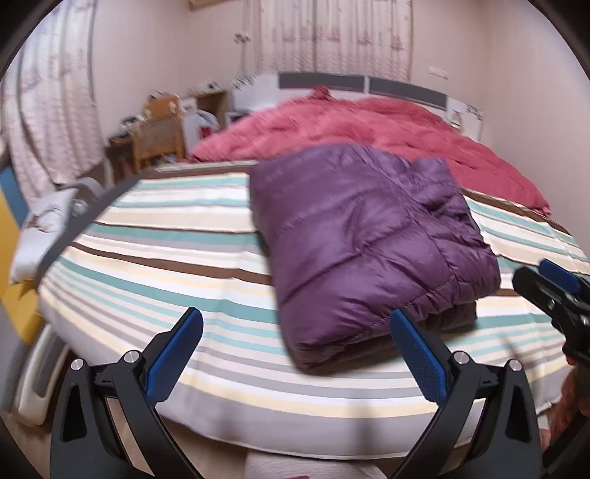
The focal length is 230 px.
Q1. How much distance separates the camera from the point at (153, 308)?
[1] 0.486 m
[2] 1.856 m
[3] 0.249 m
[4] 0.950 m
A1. [3]

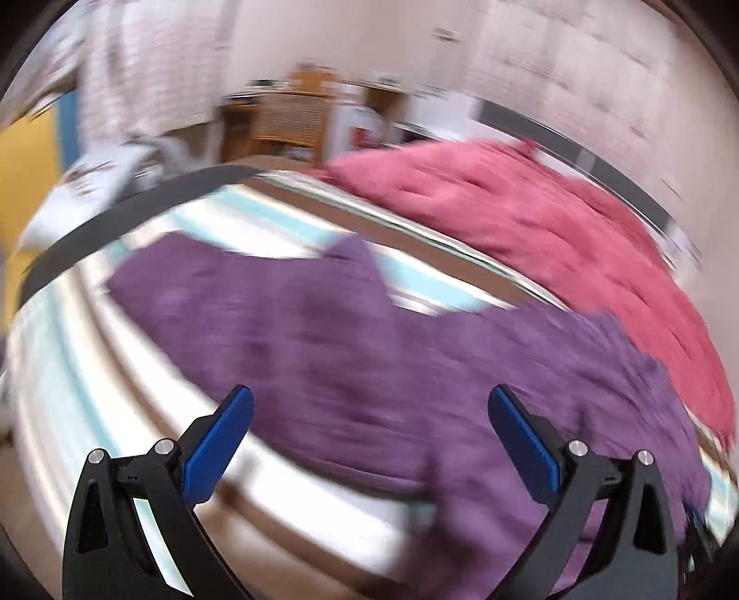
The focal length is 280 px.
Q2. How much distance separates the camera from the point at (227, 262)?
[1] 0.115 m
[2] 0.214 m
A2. [2]

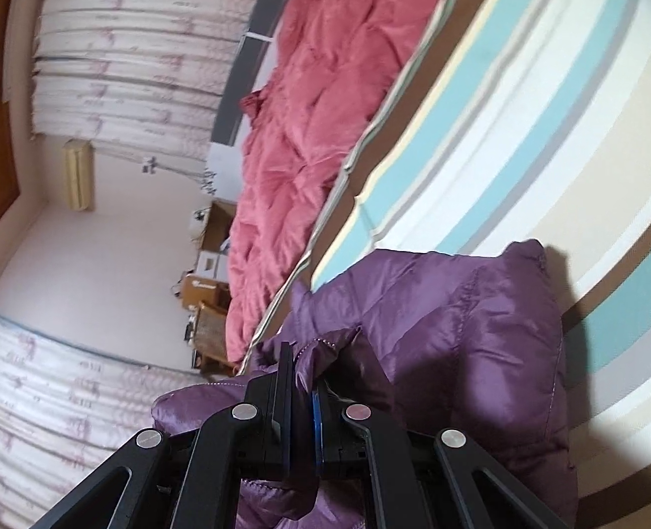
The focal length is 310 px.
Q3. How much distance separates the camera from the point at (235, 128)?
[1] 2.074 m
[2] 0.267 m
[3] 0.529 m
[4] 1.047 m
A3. [1]

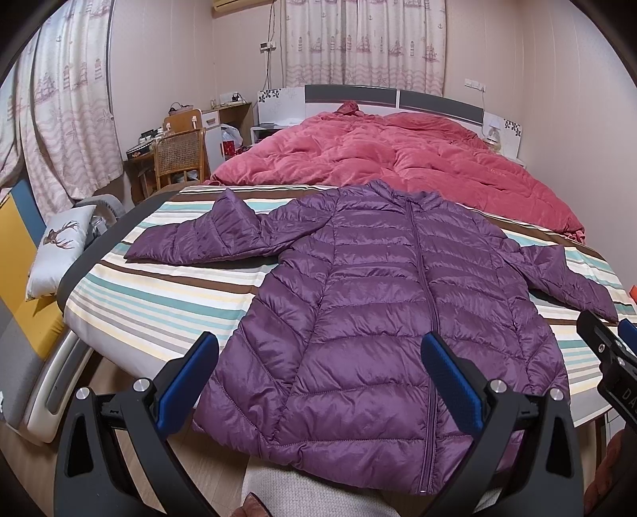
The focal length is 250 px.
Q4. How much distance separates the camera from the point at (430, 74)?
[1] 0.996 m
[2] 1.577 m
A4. [2]

